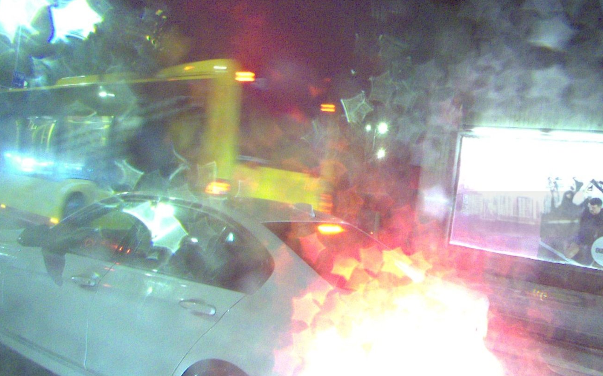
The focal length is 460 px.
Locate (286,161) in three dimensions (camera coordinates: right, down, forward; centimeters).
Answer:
(-21, -35, 638)

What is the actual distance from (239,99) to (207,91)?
612 millimetres

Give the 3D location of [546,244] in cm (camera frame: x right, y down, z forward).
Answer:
(526, 118, 963)

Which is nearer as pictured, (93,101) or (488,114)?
(93,101)

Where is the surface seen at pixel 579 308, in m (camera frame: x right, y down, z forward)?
(4.80, 2.00, 7.67)

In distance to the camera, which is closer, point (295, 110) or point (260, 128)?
point (260, 128)

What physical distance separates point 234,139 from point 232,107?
1.28ft

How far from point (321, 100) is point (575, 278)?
266 inches

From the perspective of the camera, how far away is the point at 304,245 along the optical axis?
2.88 meters

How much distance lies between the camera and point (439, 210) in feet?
36.0

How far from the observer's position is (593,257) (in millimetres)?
9120

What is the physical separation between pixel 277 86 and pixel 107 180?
11.1 ft

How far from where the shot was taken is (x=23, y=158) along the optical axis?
8.95 meters

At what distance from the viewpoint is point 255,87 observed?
19.1ft

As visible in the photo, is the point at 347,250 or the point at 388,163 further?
the point at 388,163

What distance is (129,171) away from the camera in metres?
8.12

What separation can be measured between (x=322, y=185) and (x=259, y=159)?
1473 millimetres

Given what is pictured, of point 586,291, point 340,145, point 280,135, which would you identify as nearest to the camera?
point 280,135

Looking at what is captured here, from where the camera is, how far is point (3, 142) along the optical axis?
32.2 feet

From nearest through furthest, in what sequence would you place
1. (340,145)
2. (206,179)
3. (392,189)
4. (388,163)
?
(206,179)
(340,145)
(392,189)
(388,163)

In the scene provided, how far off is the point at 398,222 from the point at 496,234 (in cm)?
351

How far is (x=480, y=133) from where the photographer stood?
10.4 metres

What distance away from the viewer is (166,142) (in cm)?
657
